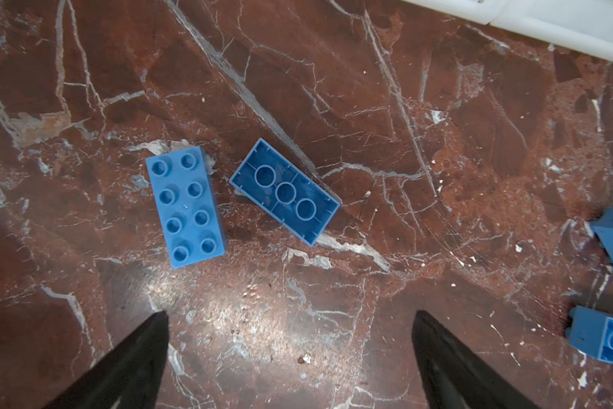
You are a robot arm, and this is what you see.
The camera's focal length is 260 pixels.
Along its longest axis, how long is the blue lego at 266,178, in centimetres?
It measures roughly 6.5 centimetres.
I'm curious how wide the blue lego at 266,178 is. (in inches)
I'd put it at 1.2 inches.
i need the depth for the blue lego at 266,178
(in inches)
6.3 inches from the camera.
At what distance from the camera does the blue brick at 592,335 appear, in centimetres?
Roughly 19.9 centimetres.
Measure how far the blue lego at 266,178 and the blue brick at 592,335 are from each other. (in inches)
My estimate is 11.0 inches.
